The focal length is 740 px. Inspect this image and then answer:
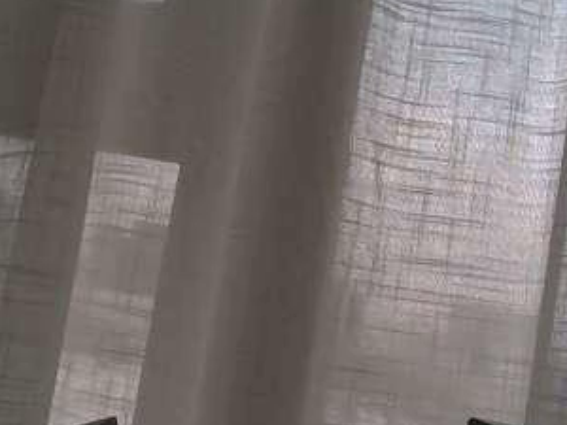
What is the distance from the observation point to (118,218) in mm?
430

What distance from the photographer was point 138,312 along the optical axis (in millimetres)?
432

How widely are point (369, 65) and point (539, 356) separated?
20.0cm

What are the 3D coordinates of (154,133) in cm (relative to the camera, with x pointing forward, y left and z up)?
(44.3, 7.7, 4.7)

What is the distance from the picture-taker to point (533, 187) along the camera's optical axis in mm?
449

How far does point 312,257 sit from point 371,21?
0.503ft

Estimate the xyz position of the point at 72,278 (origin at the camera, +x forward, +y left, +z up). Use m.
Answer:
(0.412, 0.119, -0.038)

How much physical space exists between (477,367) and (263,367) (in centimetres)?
12.8

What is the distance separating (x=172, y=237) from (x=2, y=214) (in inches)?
3.88

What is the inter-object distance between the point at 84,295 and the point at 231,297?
8.5cm

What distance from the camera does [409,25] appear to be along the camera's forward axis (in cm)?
47.8

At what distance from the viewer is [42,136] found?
42.7cm

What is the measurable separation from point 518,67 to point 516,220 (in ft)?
0.332

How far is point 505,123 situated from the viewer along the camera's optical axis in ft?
1.560

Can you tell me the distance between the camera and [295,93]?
45.5 centimetres

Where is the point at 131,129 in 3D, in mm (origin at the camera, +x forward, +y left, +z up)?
(437, 90, 48)

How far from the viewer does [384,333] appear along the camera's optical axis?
434 mm

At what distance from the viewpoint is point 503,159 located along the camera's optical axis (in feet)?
1.546
